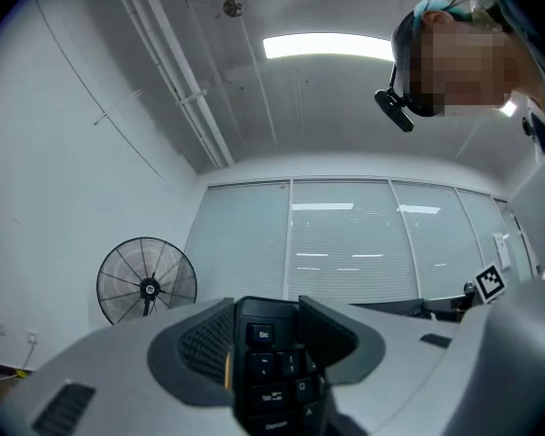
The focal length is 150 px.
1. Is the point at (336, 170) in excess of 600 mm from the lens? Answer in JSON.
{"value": true}
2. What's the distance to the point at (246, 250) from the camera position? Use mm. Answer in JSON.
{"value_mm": 998}
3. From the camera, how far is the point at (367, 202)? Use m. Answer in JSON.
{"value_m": 1.054}
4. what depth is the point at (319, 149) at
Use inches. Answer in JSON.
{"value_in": 54.5}
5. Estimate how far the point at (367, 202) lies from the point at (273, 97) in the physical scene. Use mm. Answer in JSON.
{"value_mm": 1571}
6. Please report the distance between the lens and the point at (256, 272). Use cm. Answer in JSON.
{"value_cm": 91.9}
